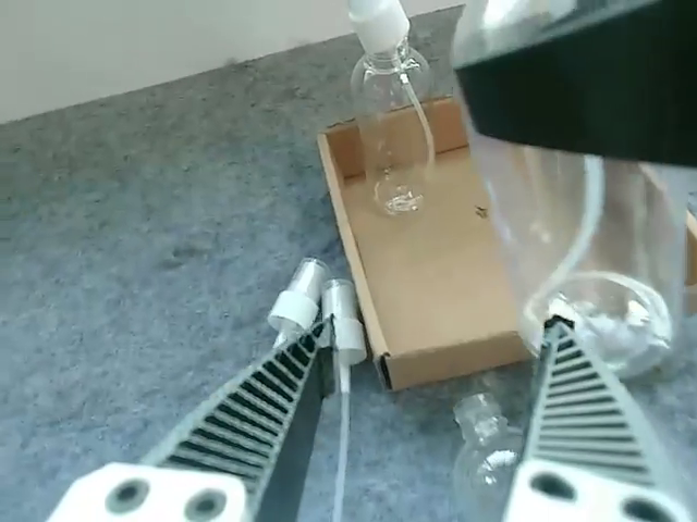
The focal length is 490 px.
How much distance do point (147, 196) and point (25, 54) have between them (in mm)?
175

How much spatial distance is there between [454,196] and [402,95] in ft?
0.275

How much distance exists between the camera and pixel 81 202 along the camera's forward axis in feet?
1.165

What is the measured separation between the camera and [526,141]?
81mm

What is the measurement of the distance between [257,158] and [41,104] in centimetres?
22.3

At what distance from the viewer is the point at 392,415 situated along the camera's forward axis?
0.232 meters

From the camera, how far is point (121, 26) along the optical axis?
1.288ft

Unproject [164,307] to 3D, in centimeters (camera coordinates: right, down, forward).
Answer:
(-10.7, 2.8, 29.0)

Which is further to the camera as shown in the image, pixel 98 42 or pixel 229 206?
pixel 98 42

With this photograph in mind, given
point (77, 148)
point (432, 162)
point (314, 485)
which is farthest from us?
point (77, 148)

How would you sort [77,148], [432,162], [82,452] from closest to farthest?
[82,452], [432,162], [77,148]

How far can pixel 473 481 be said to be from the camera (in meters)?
0.211

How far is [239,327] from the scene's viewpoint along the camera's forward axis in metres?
0.273

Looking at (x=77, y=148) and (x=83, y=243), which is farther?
(x=77, y=148)

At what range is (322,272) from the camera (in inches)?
10.87

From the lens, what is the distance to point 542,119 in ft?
0.249

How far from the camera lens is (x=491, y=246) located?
27.6 centimetres

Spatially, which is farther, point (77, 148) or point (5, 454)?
point (77, 148)

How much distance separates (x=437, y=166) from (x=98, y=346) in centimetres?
23.1

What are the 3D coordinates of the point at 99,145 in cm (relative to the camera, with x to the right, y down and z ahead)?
(-19.6, -9.0, 39.1)

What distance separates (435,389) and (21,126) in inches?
16.30

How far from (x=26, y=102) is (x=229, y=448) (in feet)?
1.493

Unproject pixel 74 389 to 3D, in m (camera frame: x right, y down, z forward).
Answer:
(-0.148, 0.071, 0.268)
